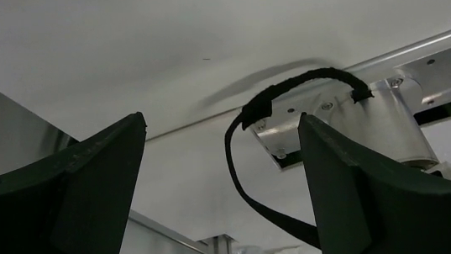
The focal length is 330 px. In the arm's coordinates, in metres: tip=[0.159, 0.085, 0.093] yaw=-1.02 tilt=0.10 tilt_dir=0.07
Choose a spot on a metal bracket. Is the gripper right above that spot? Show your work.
Metal bracket: pixel (432, 71)
Spot straight below the gripper: (217, 7)
Offset right in the image ≈ 0.167 m
Offset up in the image ≈ -0.058 m
Image right, in the arm's axes = (cos(yaw), sin(yaw)) = (cos(-1.02), sin(-1.02)) = (0.523, -0.852)
Image up, in the arm's axes = (-sin(yaw), cos(yaw)) = (0.852, 0.523)
Move = offset right × image right + offset up × image up = 0.167 × (0.523, -0.852) + (-0.058) × (0.852, 0.523) = (0.038, -0.173) m
Target = tip + move = (0.159, 0.085) + (0.038, -0.173) = (0.197, -0.088) m
Length of the move = √(0.038² + (-0.173)²) = 0.177 m
Lined up (within 0.02 m)? 0.177 ≥ 0.02, so no
